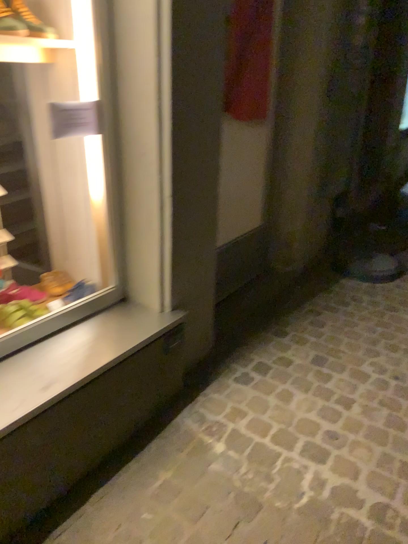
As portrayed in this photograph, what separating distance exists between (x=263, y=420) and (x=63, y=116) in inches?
55.4

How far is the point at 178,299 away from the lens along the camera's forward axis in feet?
6.41

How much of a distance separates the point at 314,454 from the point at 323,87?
208 cm

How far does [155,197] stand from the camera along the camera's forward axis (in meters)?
1.68

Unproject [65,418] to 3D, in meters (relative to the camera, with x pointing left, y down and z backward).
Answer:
(0.44, 0.49, -1.45)

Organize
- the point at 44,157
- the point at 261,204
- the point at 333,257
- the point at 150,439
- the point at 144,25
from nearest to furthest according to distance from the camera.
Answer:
the point at 144,25 < the point at 150,439 < the point at 44,157 < the point at 261,204 < the point at 333,257

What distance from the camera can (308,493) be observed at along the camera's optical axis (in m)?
1.53

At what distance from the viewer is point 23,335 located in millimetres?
1581

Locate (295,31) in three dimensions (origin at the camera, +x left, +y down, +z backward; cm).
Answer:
(-54, -137, -263)

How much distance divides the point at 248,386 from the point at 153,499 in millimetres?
680

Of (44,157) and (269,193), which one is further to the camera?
(269,193)

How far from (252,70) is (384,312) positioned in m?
1.57

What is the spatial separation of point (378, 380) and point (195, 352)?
85 centimetres

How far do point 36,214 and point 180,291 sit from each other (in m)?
0.78

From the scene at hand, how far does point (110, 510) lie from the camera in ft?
4.86

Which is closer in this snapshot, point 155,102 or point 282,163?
point 155,102

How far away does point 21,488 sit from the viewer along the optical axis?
1.37 meters

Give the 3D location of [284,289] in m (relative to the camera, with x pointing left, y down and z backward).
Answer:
(-0.53, 0.15, -2.93)

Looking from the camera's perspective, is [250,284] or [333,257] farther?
[333,257]

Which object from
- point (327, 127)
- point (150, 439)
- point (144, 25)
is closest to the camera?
point (144, 25)

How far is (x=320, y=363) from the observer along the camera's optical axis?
219 cm

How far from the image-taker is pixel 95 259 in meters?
1.99

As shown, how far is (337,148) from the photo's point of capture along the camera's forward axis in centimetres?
288
